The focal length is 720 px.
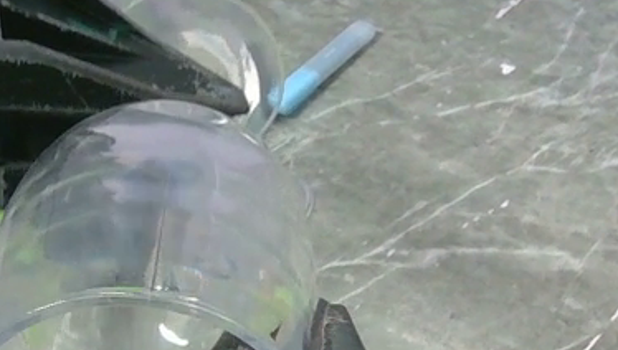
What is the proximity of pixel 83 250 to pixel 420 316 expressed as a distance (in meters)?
0.317

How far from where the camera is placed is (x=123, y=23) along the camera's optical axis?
248 mm

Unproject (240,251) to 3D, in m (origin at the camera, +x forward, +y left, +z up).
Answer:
(0.146, 0.014, -0.016)

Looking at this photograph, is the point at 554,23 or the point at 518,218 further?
the point at 554,23

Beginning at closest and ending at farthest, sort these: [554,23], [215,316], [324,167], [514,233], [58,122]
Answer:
[215,316]
[58,122]
[514,233]
[324,167]
[554,23]

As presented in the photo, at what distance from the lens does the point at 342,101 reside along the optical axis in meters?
0.581

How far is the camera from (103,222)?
0.149 meters

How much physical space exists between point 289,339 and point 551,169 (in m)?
0.391

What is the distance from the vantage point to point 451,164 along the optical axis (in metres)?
0.507

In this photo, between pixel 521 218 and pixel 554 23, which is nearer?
pixel 521 218

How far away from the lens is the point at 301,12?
26.82 inches

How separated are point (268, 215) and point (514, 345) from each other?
0.287 m

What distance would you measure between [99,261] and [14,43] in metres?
0.091

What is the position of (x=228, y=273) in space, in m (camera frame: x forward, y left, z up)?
(0.139, 0.016, -0.019)

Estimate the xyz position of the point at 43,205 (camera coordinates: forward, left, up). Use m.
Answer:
(0.159, 0.058, -0.007)

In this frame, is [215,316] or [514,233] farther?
[514,233]

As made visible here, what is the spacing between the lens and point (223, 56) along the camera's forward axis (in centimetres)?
28.8

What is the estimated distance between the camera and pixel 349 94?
0.584m

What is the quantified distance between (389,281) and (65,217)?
0.323 m

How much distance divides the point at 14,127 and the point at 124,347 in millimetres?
102

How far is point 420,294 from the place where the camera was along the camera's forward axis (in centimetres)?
44.1

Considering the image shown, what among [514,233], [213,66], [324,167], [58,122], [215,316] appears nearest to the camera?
[215,316]

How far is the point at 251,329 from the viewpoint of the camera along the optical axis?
0.125 meters
